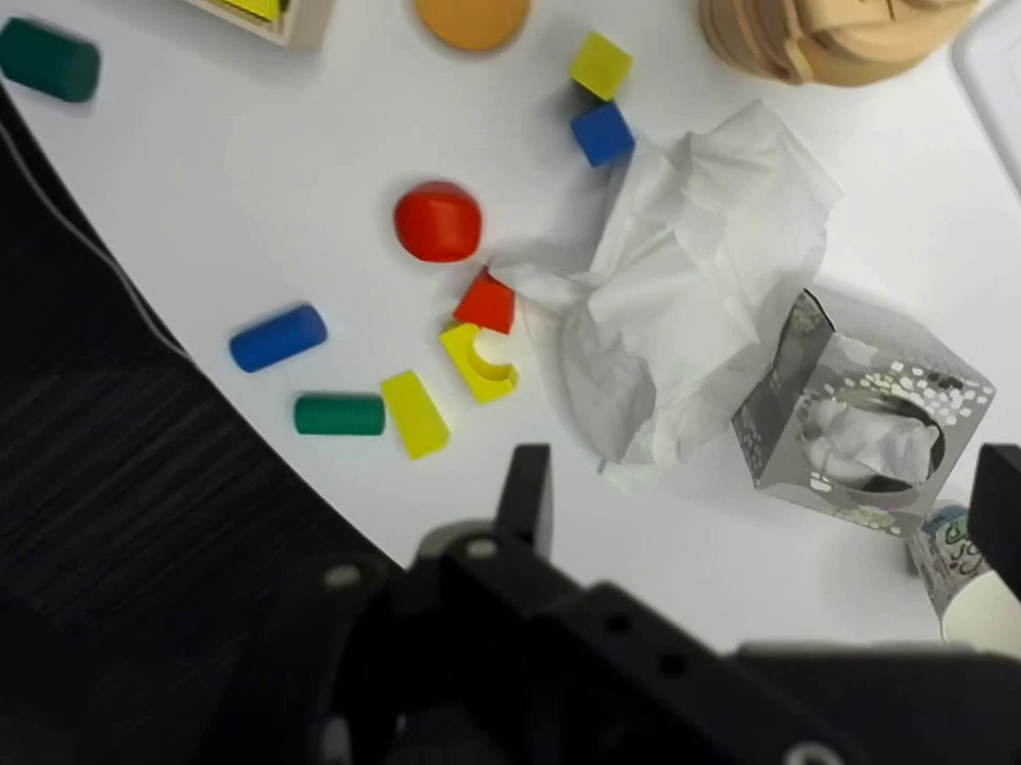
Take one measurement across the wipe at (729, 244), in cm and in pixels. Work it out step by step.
True size ≈ 23.9 cm
Opposite edges: (565, 383), (819, 169)
Size in the image = sqrt((819 - 565)^2 + (383 - 169)^2) = 332 px
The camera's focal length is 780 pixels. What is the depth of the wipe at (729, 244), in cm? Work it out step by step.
Distance from the camera = focal length * true size / size in the image = 780 * 23.9 / 332 = 56.2 cm
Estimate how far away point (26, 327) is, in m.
1.374
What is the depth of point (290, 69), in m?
0.503
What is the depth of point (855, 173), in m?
0.542
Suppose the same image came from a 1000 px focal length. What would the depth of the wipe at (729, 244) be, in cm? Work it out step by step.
Distance from the camera = focal length * true size / size in the image = 1000 * 23.9 / 332 = 72.0 cm
